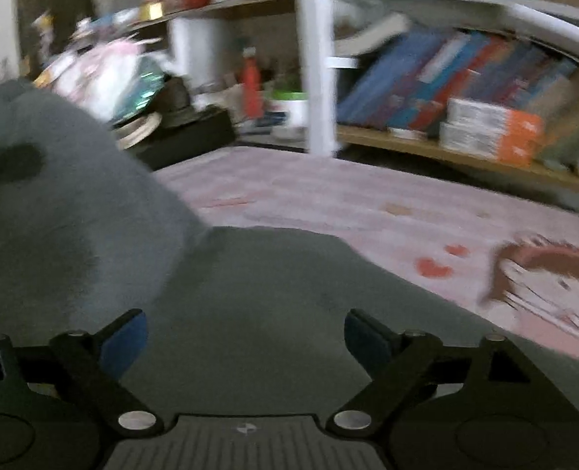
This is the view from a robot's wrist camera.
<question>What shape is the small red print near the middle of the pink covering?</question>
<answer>A heart</answer>
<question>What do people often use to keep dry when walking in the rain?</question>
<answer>An umbrella or a raincoat</answer>
<question>Compute the norm of the vector from point (79,359) to the sheet at (355,196). Round it. Say it as you would aloud.</question>
<answer>seventeen inches</answer>
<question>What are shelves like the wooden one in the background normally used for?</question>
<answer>They are used to store and display things such as books.</answer>
<question>Does the sheet at (355,196) fall at a range of less than 10 inches from the camera? Write 1 for yes and 0 for no.</question>
<answer>0</answer>
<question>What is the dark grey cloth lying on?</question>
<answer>It is lying on a flat surface with a pale pink patterned covering.</answer>
<question>what is distance of point (79,359) to the camera
Round it. Say it as you would aloud.</question>
<answer>three inches</answer>
